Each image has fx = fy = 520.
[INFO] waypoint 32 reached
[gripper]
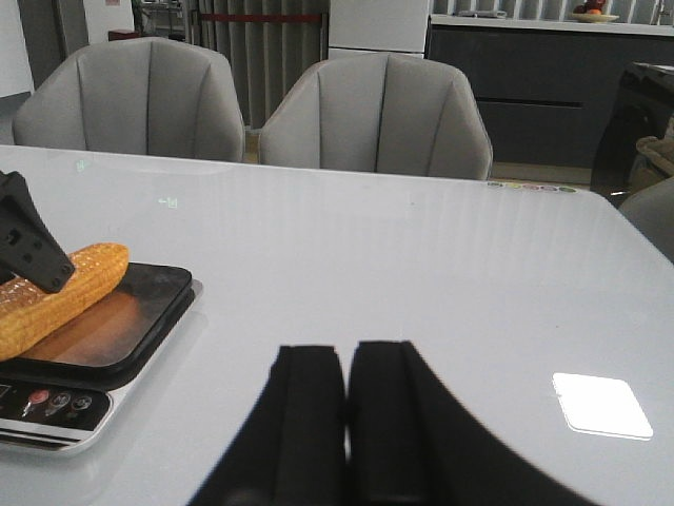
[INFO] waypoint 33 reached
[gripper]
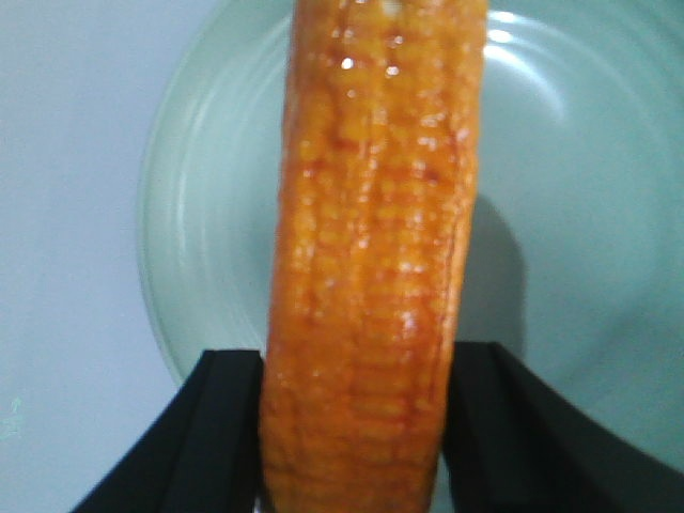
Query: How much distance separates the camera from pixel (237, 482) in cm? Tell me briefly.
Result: 8.1cm, roughly.
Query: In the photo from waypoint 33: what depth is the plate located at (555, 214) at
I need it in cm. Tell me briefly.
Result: 15.8cm from the camera.
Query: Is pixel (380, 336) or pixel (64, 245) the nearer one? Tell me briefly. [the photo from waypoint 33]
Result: Closer: pixel (380, 336)
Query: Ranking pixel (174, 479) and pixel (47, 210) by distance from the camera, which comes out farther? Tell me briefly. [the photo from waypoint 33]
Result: I'd go with pixel (47, 210).
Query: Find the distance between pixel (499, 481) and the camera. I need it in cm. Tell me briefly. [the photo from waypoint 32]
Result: Maybe 6.9cm.
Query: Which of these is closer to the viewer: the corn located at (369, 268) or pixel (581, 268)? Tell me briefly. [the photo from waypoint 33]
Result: The corn located at (369, 268), I think.
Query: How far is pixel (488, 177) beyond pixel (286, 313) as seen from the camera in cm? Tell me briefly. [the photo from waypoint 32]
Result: Roughly 55.2cm farther from the camera.
